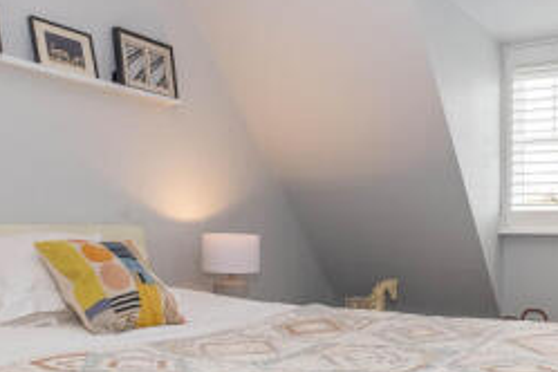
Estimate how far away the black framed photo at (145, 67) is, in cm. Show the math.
Edge pixels: (113, 28), (178, 98)
Physical span ≈ 49.8 cm
Apparent span = √((178 - 113)² + (98 - 28)²) = 96 px
Focal length ≈ 610 px
Depth = focal length · physical span / apparent span = 610 · 49.8 / 96 = 316.4 cm
